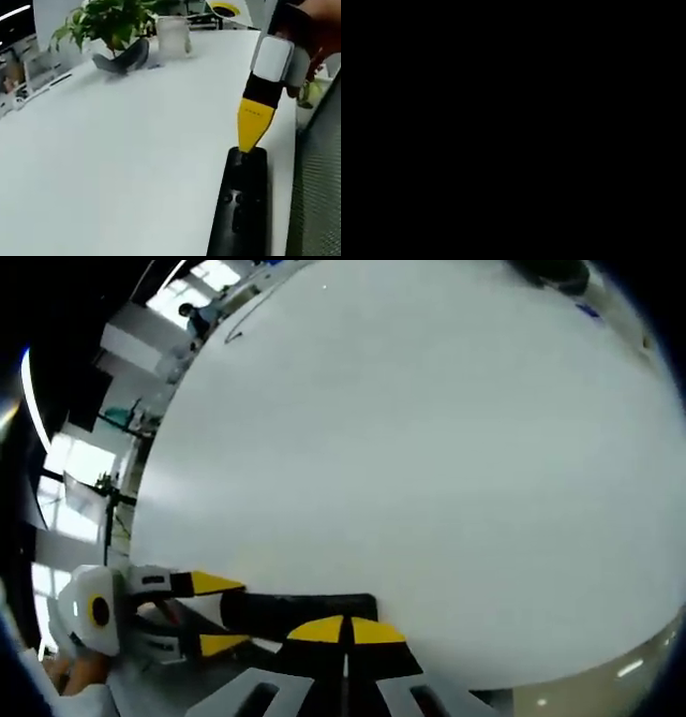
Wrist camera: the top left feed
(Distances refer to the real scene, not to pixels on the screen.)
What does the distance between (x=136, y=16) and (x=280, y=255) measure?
0.665 meters

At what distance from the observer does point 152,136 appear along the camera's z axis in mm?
270

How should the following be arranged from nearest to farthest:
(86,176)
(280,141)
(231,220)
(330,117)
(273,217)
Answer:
(231,220), (273,217), (330,117), (280,141), (86,176)

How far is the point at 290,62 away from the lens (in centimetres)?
12.3

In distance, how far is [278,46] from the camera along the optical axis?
12.0 cm

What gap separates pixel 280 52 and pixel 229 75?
0.316 m

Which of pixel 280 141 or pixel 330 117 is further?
pixel 280 141

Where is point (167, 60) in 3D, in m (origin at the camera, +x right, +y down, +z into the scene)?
(-0.017, -0.205, 0.618)

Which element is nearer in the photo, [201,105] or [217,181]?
[217,181]

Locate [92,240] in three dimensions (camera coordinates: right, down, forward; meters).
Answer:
(-0.074, 0.089, 0.154)

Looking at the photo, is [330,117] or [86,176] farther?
[86,176]

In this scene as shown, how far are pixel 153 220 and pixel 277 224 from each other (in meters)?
0.098

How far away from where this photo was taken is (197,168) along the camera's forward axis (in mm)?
201

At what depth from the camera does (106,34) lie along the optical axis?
591mm

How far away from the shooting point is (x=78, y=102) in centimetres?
48.3

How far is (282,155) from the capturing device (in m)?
0.190

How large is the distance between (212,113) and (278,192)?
0.523 feet

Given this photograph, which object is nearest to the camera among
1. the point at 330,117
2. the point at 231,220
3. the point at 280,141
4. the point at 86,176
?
the point at 231,220

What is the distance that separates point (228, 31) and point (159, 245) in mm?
1401

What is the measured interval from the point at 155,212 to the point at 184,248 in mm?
43

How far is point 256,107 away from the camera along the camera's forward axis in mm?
145

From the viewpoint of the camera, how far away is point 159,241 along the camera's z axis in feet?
0.464

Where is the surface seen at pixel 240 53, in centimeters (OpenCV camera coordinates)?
(20.5, -24.7, 61.8)
